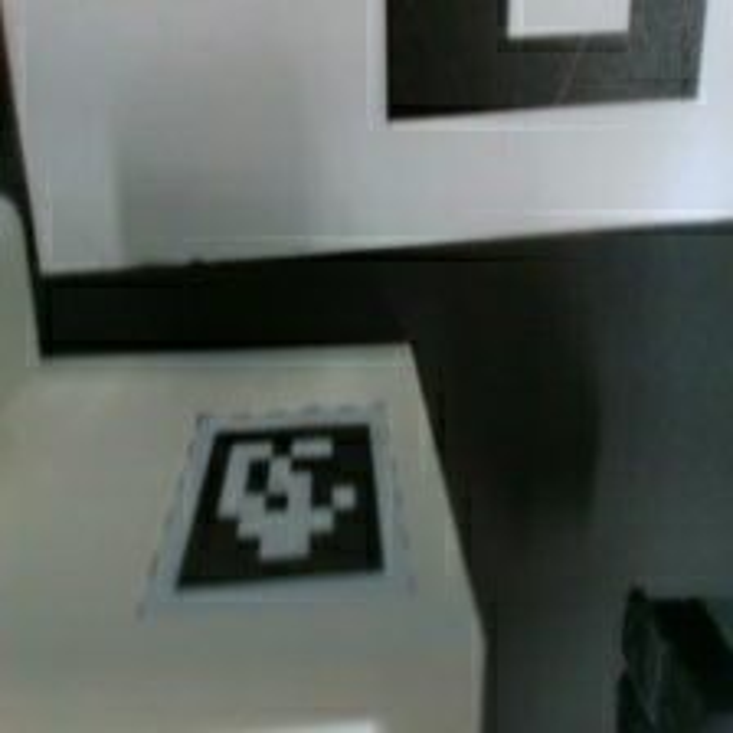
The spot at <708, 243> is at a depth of 8.6 centimeters.
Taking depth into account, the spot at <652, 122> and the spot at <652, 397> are 2.7 centimeters apart.
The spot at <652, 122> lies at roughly 8.1 centimeters from the camera.
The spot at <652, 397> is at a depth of 9.1 centimeters.
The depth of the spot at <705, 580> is 10.0 centimeters.
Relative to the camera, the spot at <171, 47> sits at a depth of 7.4 centimeters.
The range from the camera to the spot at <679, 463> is 9.4 centimeters.
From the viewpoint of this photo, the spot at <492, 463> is 9.1 centimeters away.
